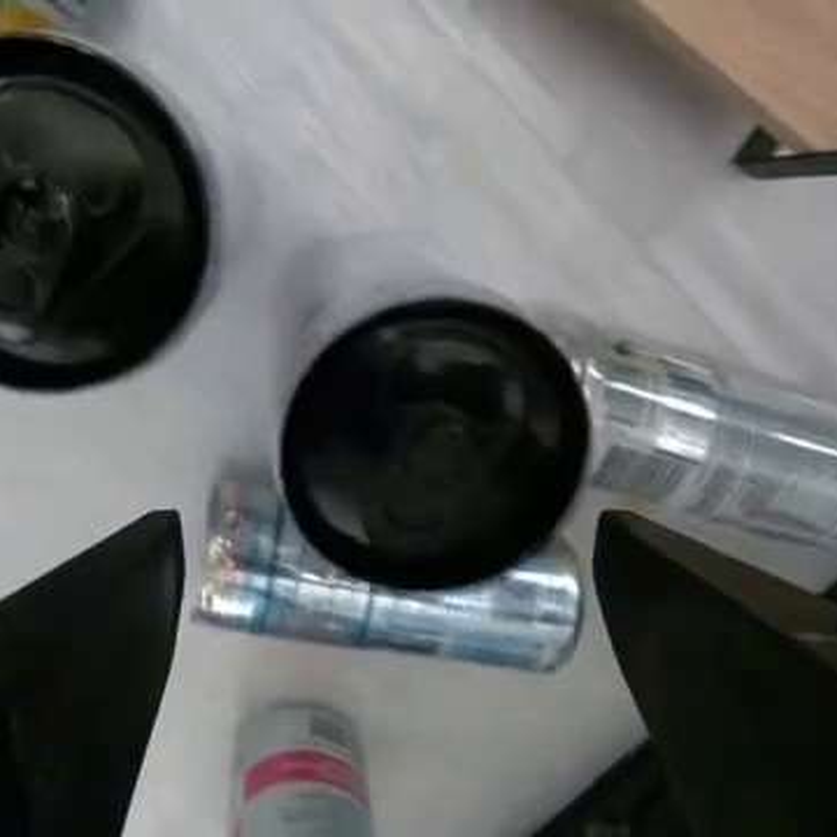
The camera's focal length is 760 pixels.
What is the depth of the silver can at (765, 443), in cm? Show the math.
Actual size ≈ 5.0 cm
Edge pixels: (741, 529), (782, 386)
Apparent size = √((782 - 741)² + (529 - 386)²) = 149 px
Depth = focal length · actual size / apparent size = 760 · 5.0 / 149 = 25.5 cm
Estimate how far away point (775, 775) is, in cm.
7.3
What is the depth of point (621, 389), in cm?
23.7
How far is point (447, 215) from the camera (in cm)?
26.8
